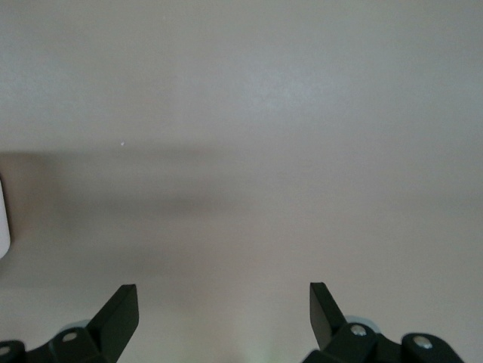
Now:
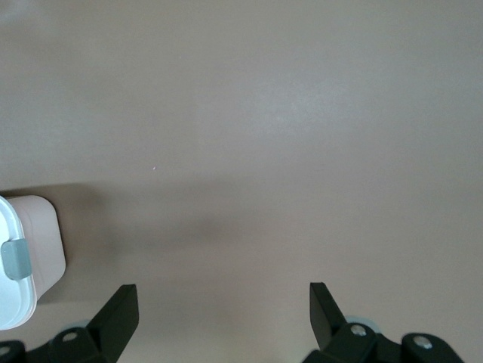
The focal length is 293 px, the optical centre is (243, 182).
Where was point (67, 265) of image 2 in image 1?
[12, 241]
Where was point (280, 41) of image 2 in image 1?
[281, 16]
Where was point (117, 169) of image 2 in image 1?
[79, 140]
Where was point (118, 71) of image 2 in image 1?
[87, 23]
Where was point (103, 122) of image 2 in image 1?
[64, 82]
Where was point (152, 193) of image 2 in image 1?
[117, 171]
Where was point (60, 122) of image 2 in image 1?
[11, 75]
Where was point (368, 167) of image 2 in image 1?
[356, 169]
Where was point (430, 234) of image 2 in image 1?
[407, 243]
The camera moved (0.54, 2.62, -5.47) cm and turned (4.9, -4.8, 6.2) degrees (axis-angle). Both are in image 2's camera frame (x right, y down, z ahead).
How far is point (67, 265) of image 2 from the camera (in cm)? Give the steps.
Same point in image 1: (12, 241)
Lens distortion: small
Without the rotation = (12, 241) rotated by (-4.9, 4.8, -6.2) degrees = (53, 286)
Disparity in y = 286 - 265 = 21 px
Pixels from centre = 286 - 182 = 104 px
Depth = (focal length * move down - pixels from centre * move ahead) / disparity = (293 * 2.62 - 104 * (-5.47)) / 21 = (767.66 - (-568.88)) / 21 = 1336.54 / 21 = 63.6 cm
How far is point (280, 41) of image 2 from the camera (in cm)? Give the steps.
Same point in image 1: (281, 16)
Lens distortion: small
Without the rotation = (281, 16) rotated by (-4.9, 4.8, -6.2) degrees = (288, 42)
Disparity in x = 288 - 280 = 8 px, too small to triangulate
Depth by eye ~ 56.4 cm
